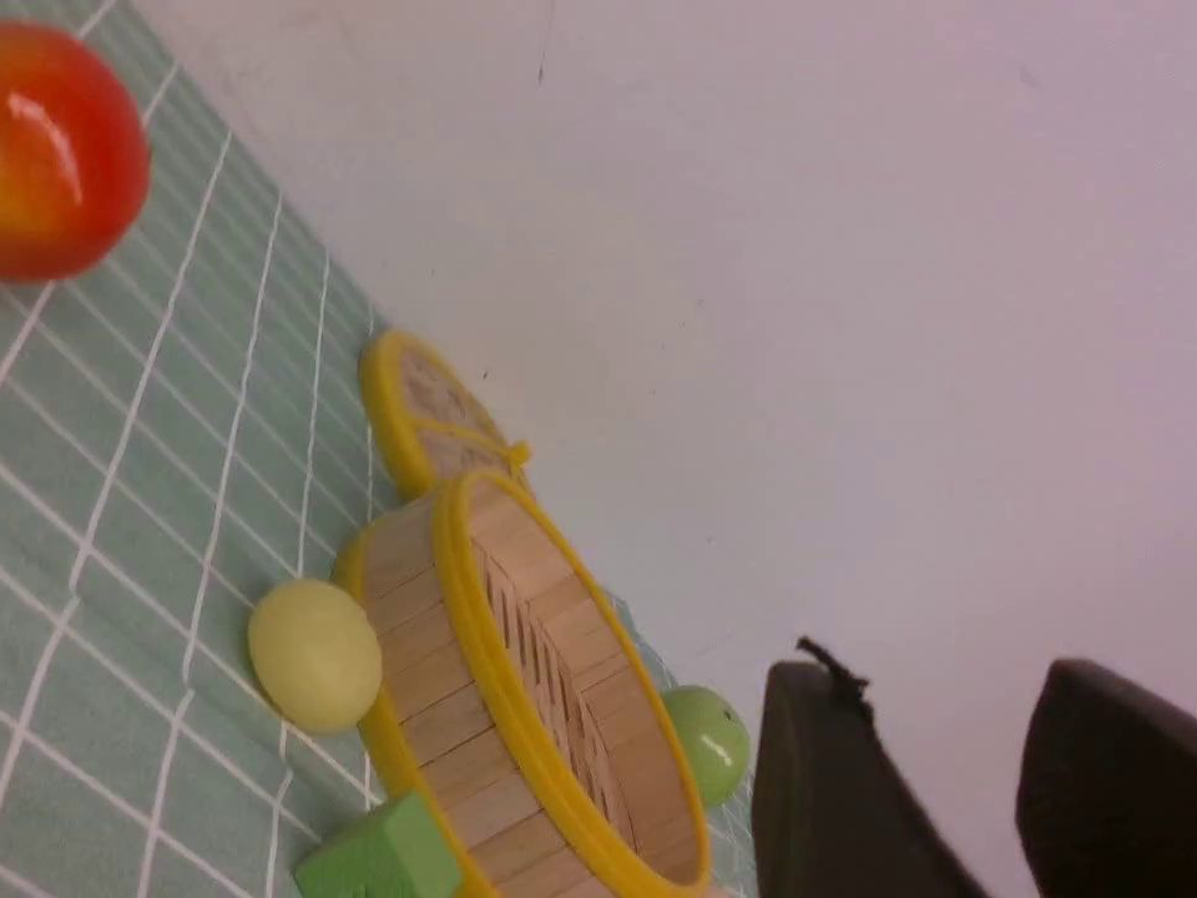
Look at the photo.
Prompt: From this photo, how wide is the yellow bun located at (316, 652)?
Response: Approximately 45 mm.

